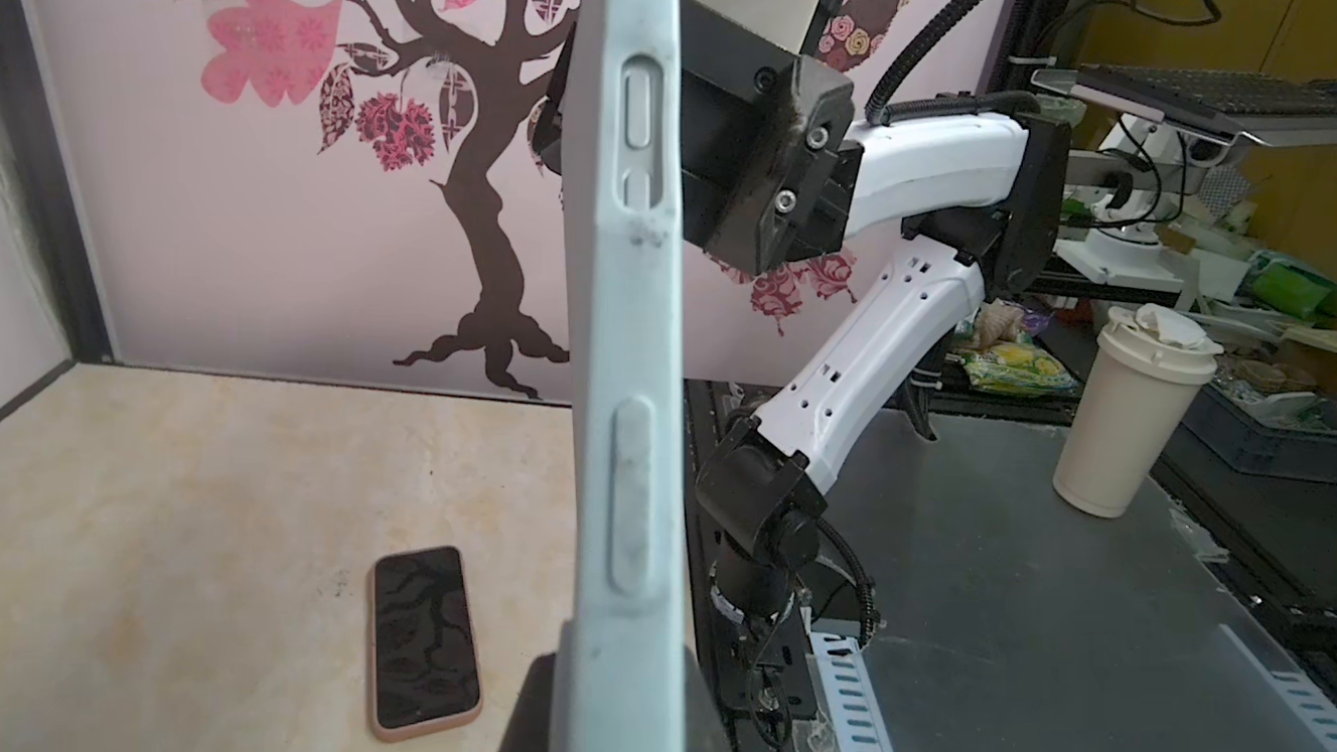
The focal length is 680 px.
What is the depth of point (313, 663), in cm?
49.3
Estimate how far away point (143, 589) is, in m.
0.537
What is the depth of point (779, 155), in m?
0.191
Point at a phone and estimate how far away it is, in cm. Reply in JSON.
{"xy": [427, 695], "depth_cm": 46.9}
